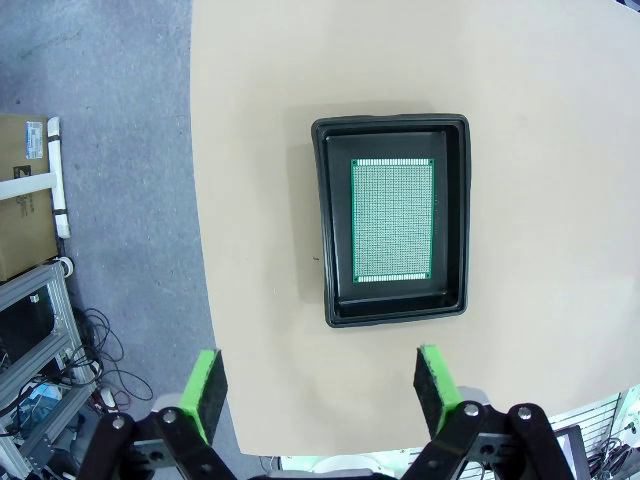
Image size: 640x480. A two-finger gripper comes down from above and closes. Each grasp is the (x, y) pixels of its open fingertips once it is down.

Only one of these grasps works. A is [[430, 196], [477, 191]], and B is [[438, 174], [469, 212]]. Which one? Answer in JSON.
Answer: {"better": "A", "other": "slips"}

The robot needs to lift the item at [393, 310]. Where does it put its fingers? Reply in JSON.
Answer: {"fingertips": [[427, 215], [479, 206]]}

